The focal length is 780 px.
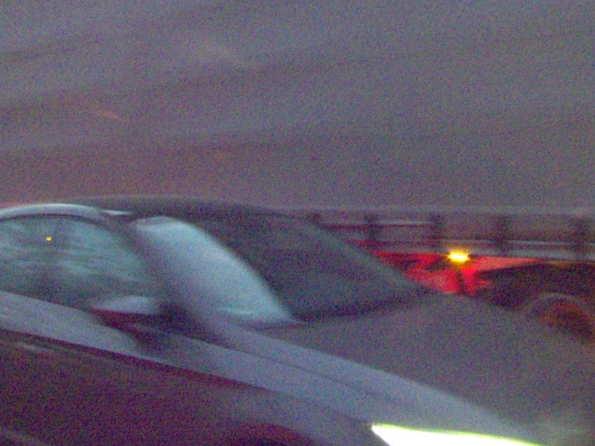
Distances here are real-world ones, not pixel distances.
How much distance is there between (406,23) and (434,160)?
1.02 meters

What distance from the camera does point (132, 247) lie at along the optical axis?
533 cm

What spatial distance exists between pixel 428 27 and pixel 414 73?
343 mm

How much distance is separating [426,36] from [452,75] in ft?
1.28

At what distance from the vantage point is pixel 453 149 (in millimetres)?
5643

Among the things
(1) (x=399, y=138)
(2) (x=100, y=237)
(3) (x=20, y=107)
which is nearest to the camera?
(2) (x=100, y=237)

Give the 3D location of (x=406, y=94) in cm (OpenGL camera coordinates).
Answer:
(82, 95, -584)

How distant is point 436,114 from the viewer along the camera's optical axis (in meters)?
5.71

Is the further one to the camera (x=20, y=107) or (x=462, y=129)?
(x=20, y=107)

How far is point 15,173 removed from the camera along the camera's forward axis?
9.28 m

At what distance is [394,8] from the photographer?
588 centimetres

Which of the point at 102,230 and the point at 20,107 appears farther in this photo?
the point at 20,107

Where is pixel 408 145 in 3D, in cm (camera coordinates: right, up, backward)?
(83, 58, -589)

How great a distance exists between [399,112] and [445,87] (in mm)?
413

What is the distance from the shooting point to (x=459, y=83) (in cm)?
561

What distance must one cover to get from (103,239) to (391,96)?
240 centimetres

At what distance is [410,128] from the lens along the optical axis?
19.1ft

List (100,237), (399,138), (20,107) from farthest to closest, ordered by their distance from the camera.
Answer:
(20,107), (399,138), (100,237)

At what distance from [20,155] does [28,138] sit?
22cm

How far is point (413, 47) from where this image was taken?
18.9ft

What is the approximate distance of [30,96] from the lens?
896 centimetres

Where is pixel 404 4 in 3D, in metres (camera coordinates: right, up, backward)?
(0.80, 1.60, -5.78)

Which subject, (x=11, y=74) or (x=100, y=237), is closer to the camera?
(x=100, y=237)
